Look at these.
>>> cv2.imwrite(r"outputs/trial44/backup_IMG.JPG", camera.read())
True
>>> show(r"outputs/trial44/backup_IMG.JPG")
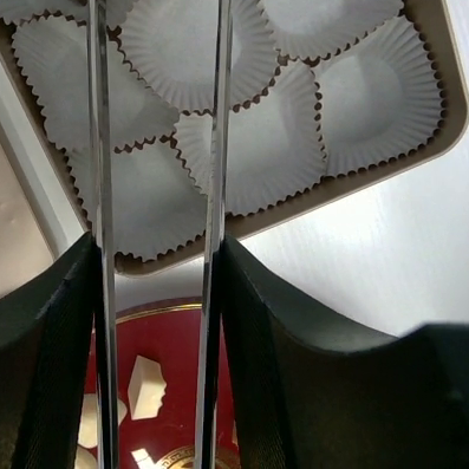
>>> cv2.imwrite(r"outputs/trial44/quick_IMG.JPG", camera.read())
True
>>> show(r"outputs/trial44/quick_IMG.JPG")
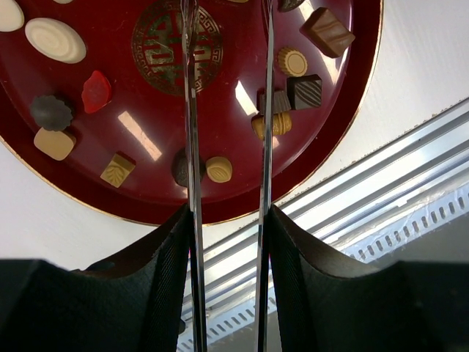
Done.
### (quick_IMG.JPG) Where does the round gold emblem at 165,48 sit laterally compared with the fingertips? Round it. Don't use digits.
Left: five centimetres

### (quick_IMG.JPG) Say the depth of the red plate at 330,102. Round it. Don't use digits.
Twenty-five centimetres

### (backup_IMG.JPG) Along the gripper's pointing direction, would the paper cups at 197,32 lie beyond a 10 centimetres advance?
Yep

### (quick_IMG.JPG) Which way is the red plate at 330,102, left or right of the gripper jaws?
Right

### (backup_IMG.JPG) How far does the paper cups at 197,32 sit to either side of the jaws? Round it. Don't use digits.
Right: two centimetres

